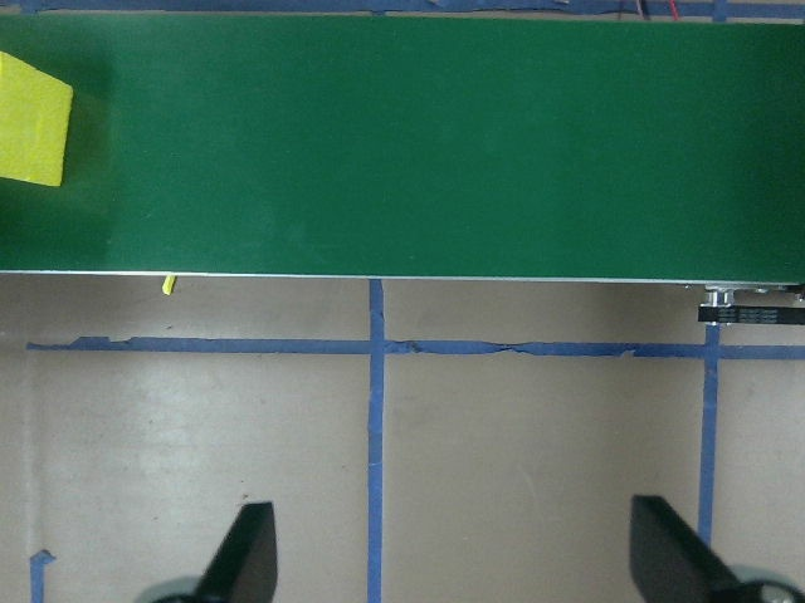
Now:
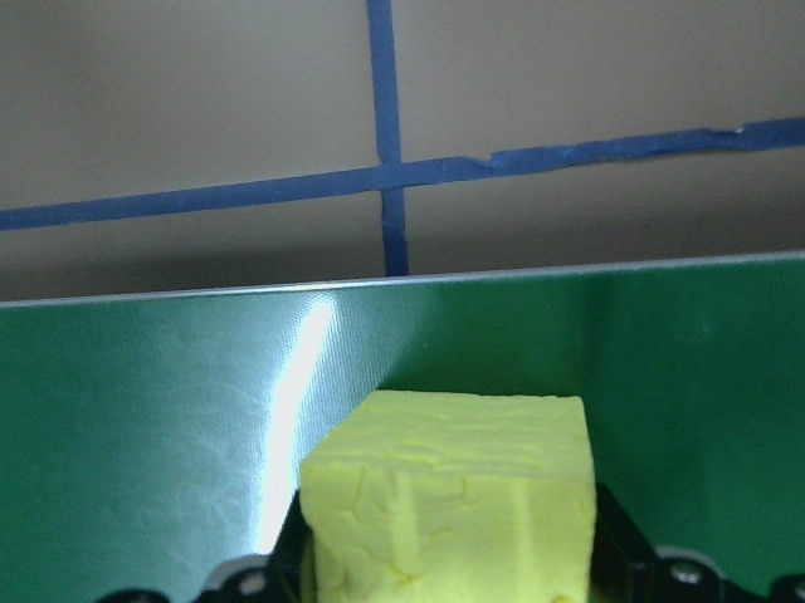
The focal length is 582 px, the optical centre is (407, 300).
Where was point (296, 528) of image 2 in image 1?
on the gripper
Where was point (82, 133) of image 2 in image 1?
out of view
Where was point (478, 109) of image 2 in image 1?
out of view
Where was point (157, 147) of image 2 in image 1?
out of view
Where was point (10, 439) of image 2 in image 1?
[144, 104]
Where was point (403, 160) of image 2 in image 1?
out of view
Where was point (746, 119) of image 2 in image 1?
out of view
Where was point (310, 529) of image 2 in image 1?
on the gripper
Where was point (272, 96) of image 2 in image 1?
out of view
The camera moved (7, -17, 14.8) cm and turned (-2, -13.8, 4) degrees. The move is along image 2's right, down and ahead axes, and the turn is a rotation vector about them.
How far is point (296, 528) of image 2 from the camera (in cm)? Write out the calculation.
Same point in image 1: it moves with the camera, so can't triangulate
Estimated depth ≈ 13.0 cm
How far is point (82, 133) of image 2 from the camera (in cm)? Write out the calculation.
Same point in image 1: out of view, so can't triangulate
Estimated depth ≈ 27.9 cm
